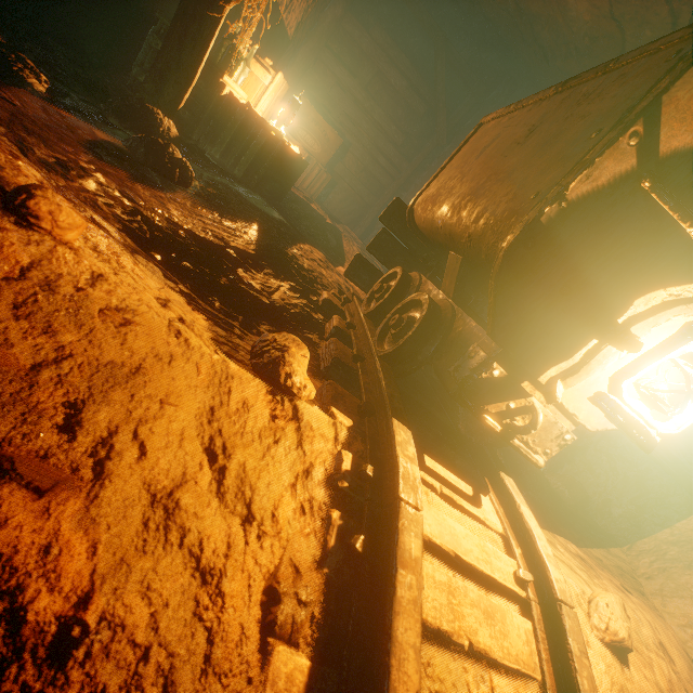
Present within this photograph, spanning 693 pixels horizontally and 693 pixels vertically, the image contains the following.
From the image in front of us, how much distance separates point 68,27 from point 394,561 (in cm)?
379

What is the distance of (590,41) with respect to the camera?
4988 mm

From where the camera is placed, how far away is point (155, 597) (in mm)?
512

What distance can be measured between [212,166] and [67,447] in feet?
10.6

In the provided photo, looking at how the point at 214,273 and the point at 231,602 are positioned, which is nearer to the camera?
the point at 231,602

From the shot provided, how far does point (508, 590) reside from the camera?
112cm

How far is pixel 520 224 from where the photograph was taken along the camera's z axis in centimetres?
101

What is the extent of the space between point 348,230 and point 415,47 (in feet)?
14.3

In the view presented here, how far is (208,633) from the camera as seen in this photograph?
55cm

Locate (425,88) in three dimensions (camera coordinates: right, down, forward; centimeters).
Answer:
(166, -546, 732)

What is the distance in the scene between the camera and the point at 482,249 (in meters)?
1.26

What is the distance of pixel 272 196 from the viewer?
159 inches

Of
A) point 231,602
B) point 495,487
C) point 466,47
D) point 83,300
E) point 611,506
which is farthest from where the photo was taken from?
point 466,47

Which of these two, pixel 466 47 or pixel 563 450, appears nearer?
pixel 563 450

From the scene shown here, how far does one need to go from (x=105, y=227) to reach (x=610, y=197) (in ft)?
4.93

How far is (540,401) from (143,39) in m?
4.65

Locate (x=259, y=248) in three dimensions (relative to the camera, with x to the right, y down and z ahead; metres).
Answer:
(-0.55, -0.61, 2.17)

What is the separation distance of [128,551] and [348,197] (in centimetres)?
861

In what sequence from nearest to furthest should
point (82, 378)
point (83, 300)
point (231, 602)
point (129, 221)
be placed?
point (231, 602), point (82, 378), point (83, 300), point (129, 221)

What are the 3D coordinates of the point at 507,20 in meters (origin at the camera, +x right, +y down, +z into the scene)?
(2.80, -5.68, 6.03)

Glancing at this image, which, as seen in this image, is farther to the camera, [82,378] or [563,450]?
[563,450]

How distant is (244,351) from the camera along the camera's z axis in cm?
109

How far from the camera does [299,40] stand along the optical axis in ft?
21.8
